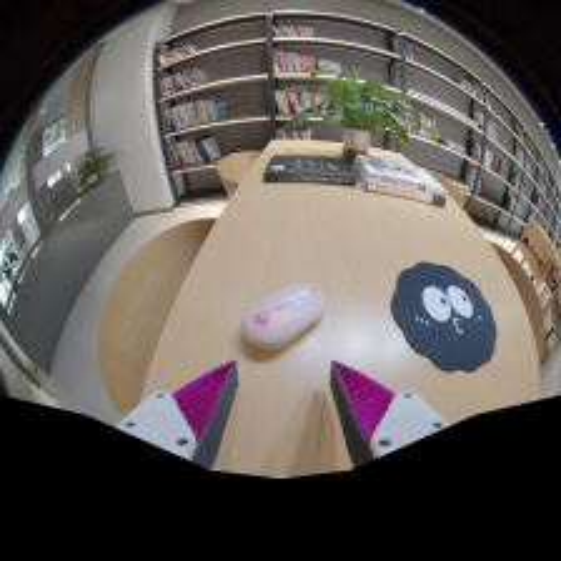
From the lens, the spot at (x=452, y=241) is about 14.6 in away.
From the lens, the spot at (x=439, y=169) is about 68.9 in away.
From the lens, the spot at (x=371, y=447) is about 2.3 in away.
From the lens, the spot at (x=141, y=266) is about 15.7 in away.
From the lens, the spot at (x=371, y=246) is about 13.9 in away.
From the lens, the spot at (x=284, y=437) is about 6.6 in away.
